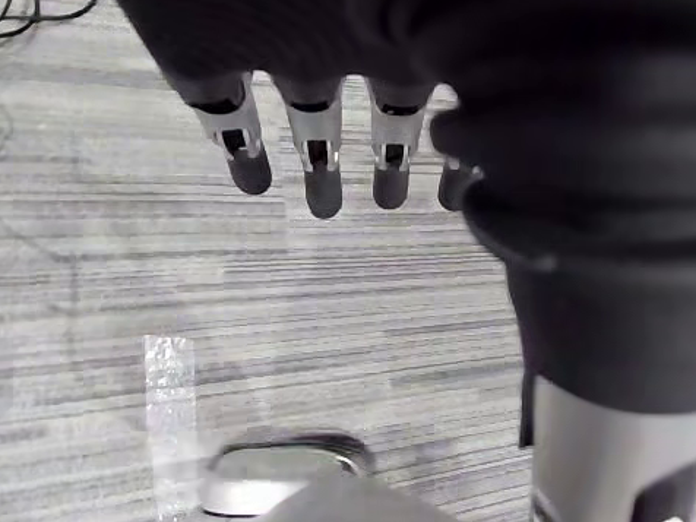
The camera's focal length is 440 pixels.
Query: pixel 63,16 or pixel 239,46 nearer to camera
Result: Pixel 239,46
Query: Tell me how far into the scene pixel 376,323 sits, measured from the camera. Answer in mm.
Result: ~634 millimetres
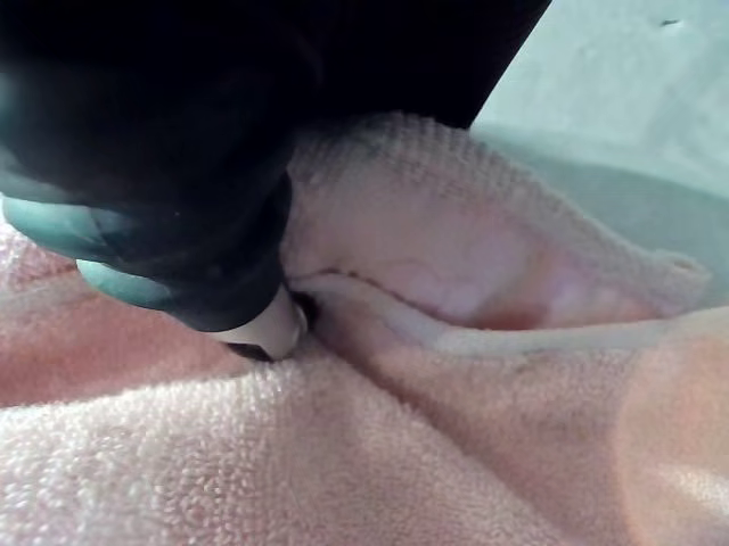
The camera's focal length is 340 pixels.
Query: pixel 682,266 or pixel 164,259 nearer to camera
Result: Pixel 164,259
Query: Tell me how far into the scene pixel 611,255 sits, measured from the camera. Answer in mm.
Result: ~114 millimetres
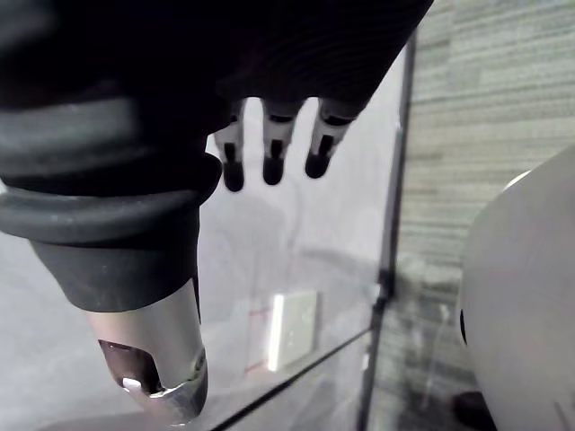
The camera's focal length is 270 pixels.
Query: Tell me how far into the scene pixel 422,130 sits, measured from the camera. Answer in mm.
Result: ~556 millimetres
